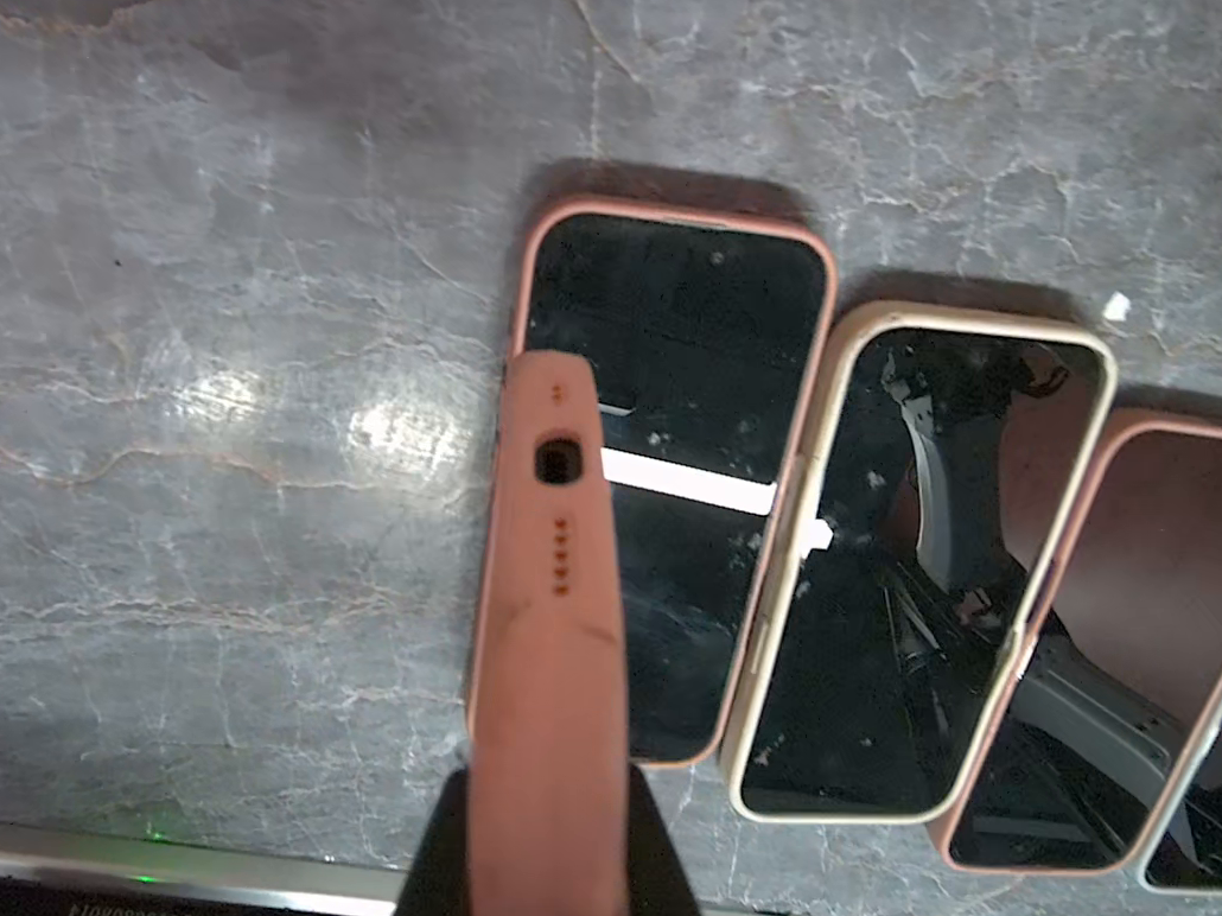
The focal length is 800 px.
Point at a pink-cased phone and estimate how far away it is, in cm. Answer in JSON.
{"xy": [549, 775], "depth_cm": 6.2}
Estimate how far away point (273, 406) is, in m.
0.194
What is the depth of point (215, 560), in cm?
20.5
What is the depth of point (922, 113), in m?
0.188
